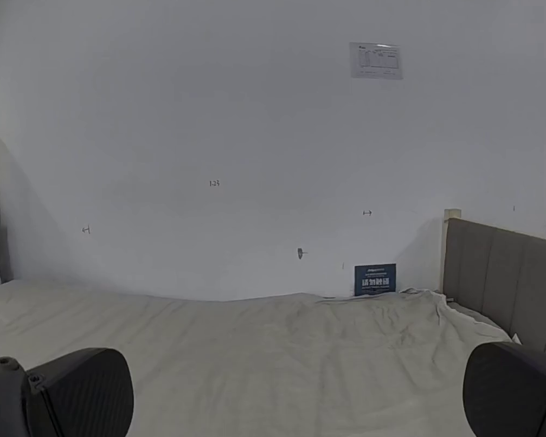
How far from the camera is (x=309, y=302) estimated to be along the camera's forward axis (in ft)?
3.675

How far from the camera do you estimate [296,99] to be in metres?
1.159

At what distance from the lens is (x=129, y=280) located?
1.286 m

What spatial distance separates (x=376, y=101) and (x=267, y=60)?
0.479 meters

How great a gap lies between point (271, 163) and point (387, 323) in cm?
72.4

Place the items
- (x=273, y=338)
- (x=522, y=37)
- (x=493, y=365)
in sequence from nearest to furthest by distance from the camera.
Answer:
1. (x=493, y=365)
2. (x=273, y=338)
3. (x=522, y=37)

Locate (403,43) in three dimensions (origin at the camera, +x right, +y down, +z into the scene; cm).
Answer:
(55.1, -75.2, 109.7)

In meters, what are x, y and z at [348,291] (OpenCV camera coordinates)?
(0.306, 0.304, 1.224)

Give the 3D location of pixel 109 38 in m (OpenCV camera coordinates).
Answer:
(-0.802, -0.836, 1.178)

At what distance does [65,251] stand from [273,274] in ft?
3.357

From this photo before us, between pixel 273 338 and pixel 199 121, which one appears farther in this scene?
pixel 199 121

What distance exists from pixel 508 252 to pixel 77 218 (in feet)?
5.484

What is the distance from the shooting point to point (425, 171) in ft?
3.781

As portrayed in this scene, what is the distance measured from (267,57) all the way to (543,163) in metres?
1.412

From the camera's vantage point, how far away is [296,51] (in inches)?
44.70

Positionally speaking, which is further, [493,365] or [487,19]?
[487,19]

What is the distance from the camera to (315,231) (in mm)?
1210

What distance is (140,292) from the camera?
1288 mm

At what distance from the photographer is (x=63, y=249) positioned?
4.276ft

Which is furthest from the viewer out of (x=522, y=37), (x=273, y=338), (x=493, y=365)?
(x=522, y=37)

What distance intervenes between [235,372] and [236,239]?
619 mm

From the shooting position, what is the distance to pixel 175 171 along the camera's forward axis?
1223 millimetres
